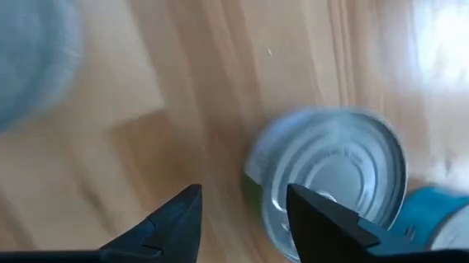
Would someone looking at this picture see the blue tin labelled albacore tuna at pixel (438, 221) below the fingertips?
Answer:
Yes.
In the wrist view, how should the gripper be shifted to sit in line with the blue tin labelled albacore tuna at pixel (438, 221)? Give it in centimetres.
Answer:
Correction is 13.1 cm to the right and 5.0 cm down.
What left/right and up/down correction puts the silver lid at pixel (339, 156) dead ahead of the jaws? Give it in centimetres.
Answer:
Move 5.1 cm to the right and 0.3 cm up to align with the silver lid at pixel (339, 156).
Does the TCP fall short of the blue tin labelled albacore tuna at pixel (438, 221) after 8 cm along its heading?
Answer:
no
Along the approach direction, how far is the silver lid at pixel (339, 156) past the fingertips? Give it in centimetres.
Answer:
3.5 cm.
